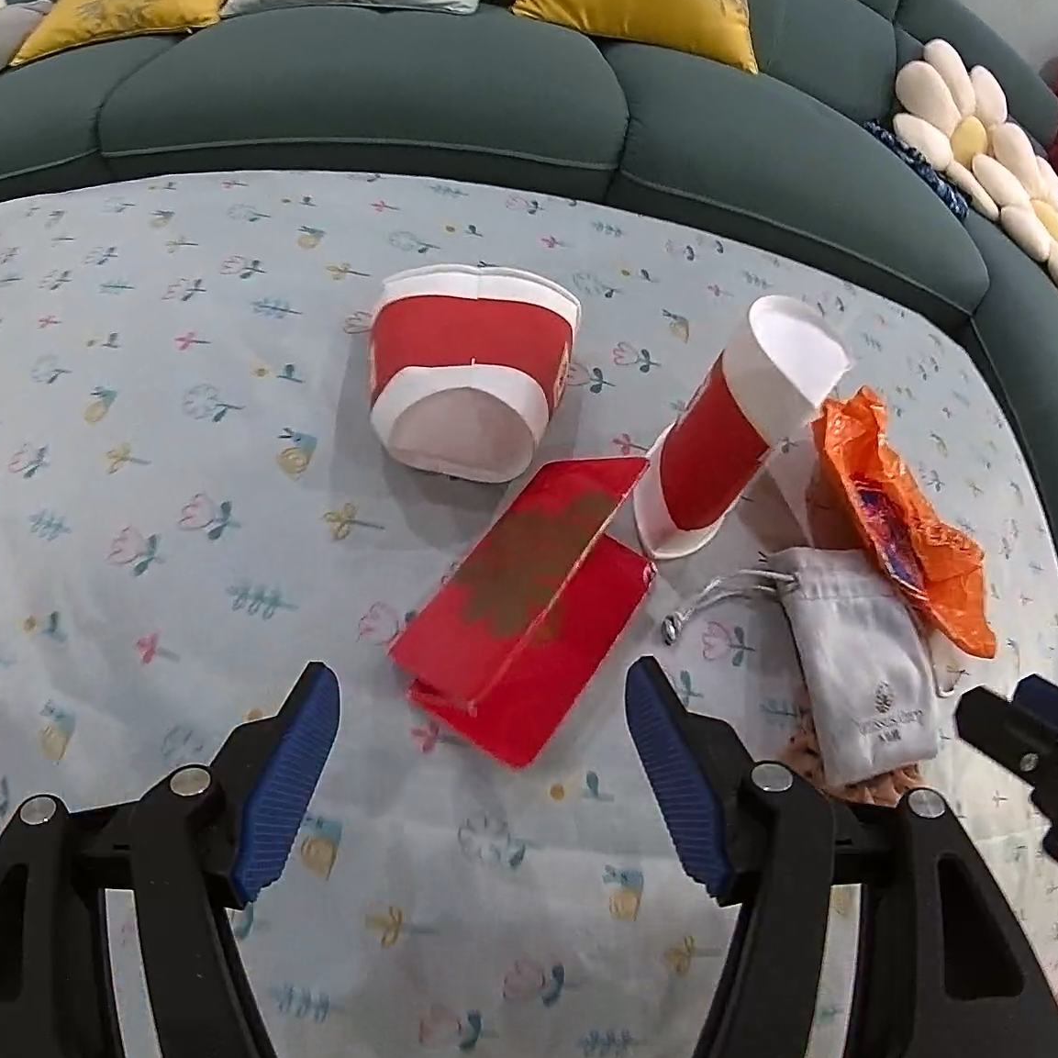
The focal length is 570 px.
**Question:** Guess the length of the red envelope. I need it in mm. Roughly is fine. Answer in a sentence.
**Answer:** The span of the red envelope along its longest direction is 100 mm.

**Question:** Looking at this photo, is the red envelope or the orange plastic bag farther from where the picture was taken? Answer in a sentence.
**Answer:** Of the red envelope and the orange plastic bag, the one with the larger depth is the orange plastic bag.

